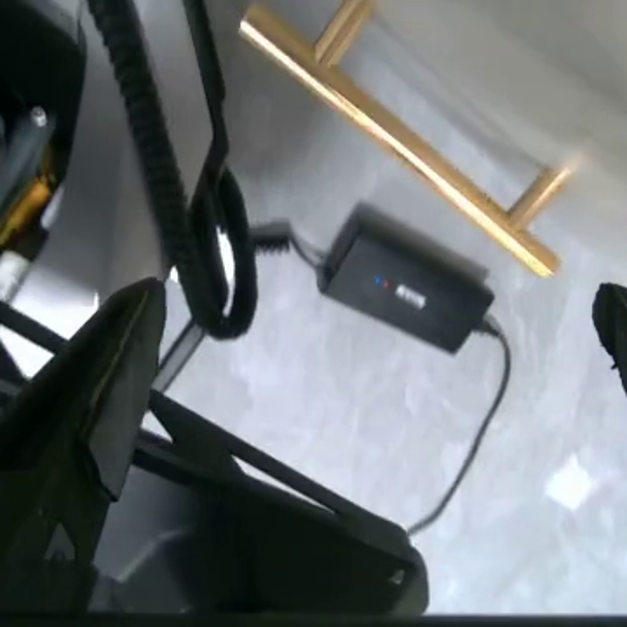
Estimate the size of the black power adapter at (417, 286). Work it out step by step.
Physical size ≈ 24.7 cm
Edges: (333, 244), (483, 319)
Size in the image = √((483 - 333)² + (319 - 244)²) = 168 px
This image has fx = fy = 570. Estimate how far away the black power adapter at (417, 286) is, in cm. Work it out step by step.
Distance = focal length × physical size / size in the image = 570 × 24.7 / 168 = 83.8 cm
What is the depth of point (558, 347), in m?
0.882
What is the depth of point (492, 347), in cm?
87.9
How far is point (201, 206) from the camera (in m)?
0.469
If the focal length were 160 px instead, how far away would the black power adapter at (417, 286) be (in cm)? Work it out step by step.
Distance = focal length × physical size / size in the image = 160 × 24.7 / 168 = 23.5 cm
